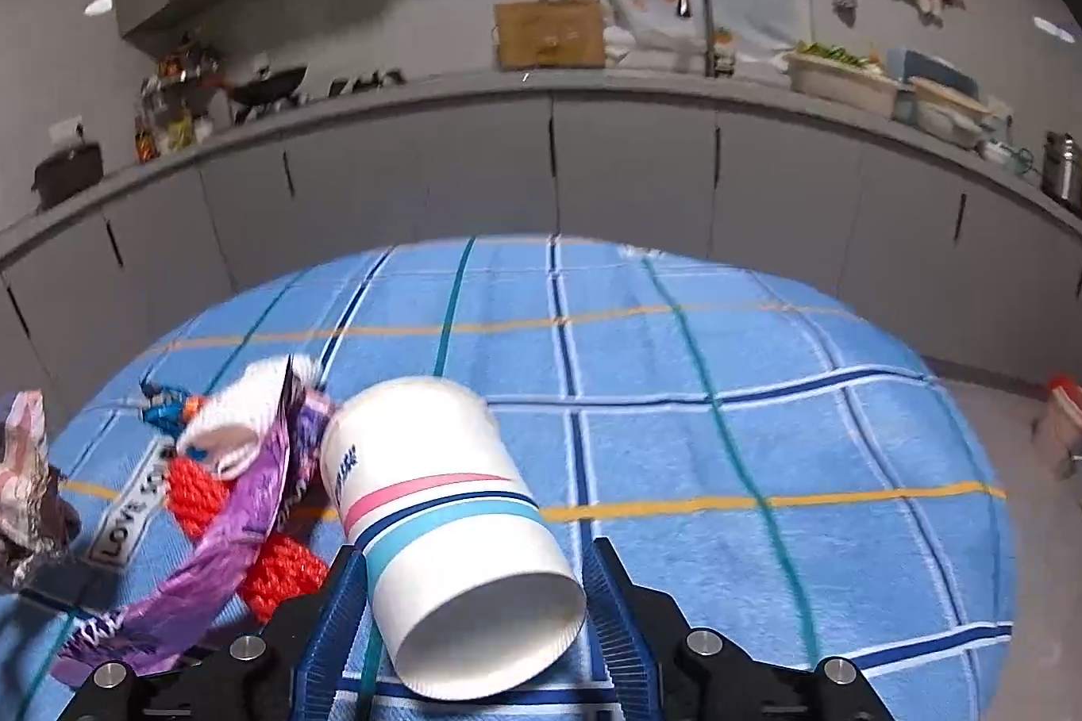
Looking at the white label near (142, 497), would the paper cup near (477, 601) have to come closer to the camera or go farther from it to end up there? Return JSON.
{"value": "farther"}
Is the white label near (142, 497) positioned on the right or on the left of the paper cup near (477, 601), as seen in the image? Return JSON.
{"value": "left"}
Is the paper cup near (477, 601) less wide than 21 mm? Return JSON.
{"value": false}
